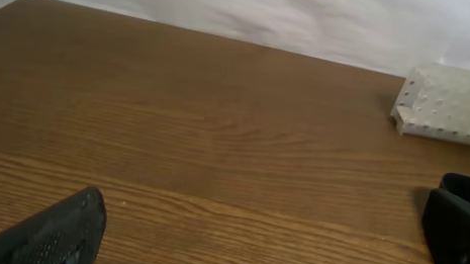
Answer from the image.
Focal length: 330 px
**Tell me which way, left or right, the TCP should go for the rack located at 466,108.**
right

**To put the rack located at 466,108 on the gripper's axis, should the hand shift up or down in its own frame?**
down

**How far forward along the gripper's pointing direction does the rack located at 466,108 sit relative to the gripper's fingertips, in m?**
0.330

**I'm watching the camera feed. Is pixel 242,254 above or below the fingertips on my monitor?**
below

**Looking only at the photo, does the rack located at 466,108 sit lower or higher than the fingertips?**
higher

